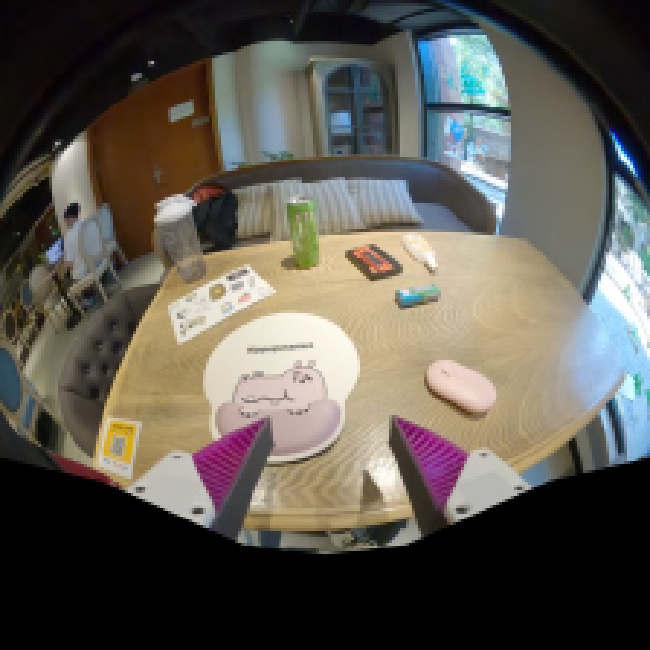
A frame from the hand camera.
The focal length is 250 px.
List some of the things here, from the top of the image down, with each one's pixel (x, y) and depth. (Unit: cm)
- striped pillow: [378, 201], 118.6 cm
- striped pillow: [253, 201], 129.1 cm
- gray sofa: [445, 201], 130.0 cm
- green drink can: [300, 210], 45.4 cm
- striped pillow: [335, 210], 116.6 cm
- black backpack: [216, 219], 119.9 cm
- small white object: [416, 245], 55.5 cm
- black red cassette tape: [369, 259], 52.3 cm
- blue green battery: [428, 294], 42.5 cm
- hippo mouse pad: [297, 372], 34.8 cm
- pink computer mouse: [459, 384], 28.9 cm
- small white object: [486, 480], 6.9 cm
- small white object: [172, 486], 6.9 cm

